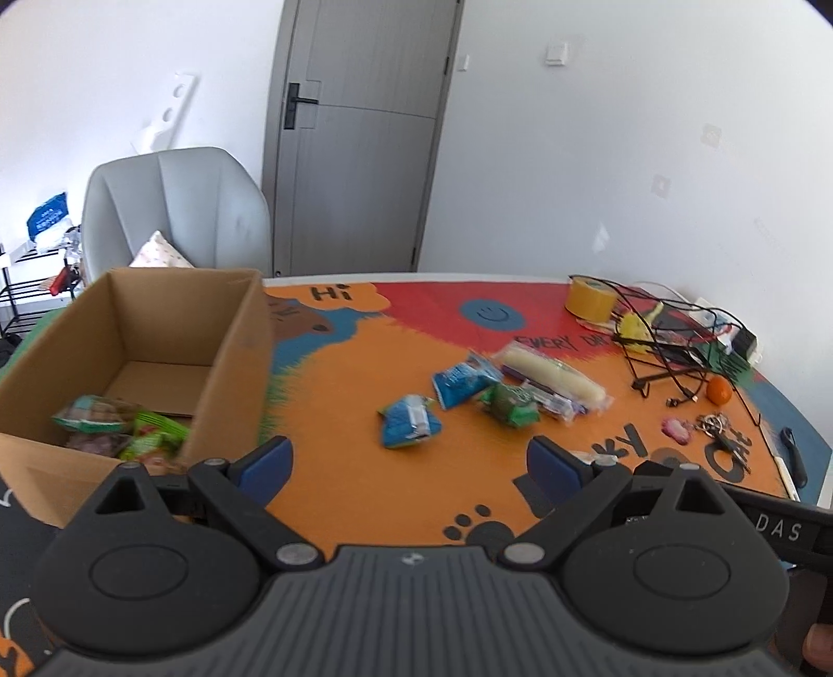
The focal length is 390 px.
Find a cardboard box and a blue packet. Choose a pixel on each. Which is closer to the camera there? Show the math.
Cardboard box: at (180, 341), depth ~ 31.1 cm
Blue packet: at (469, 377), depth ~ 34.7 cm
Depths: 31.1 < 34.7
Closer: cardboard box
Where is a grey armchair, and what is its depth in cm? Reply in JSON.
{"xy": [198, 196], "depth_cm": 77.5}
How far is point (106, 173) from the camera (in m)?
0.579
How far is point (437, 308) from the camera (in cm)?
52.3
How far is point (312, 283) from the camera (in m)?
0.531
